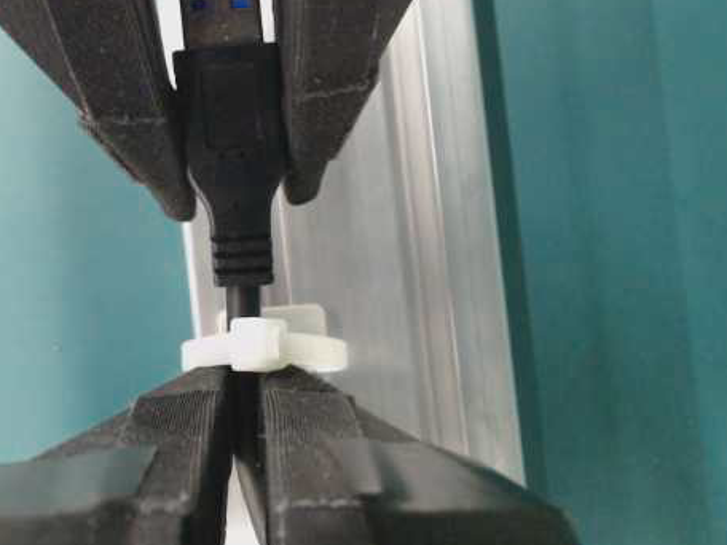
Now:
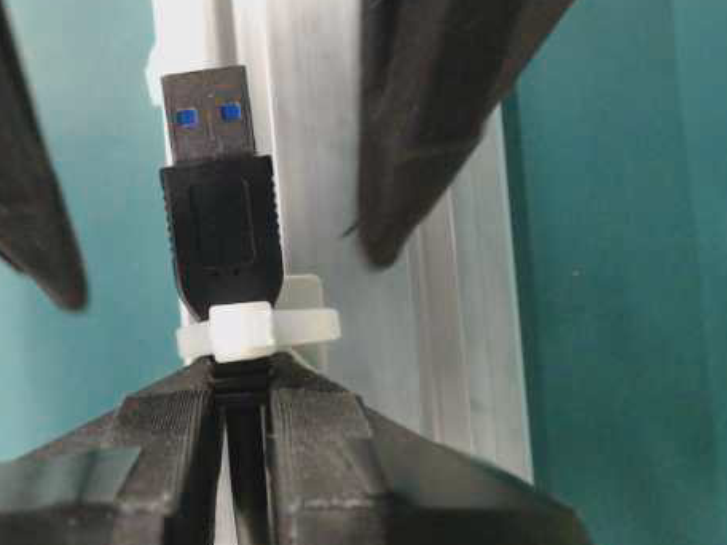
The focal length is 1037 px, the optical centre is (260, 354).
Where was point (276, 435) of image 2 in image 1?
on the gripper
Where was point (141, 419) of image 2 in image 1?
on the gripper
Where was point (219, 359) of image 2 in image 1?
moved
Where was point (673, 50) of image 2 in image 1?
out of view
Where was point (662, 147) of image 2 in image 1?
out of view
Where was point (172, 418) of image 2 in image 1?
on the gripper
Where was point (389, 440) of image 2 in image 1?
on the gripper
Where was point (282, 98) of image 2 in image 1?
out of view
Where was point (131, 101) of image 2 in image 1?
out of view
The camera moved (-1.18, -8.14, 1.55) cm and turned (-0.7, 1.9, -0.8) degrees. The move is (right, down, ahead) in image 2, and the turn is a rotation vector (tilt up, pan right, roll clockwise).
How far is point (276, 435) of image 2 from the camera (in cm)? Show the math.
Same point in image 1: it moves with the camera, so can't triangulate
Depth: about 10.9 cm
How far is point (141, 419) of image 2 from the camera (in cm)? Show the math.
Same point in image 1: it moves with the camera, so can't triangulate
Depth: about 11.6 cm
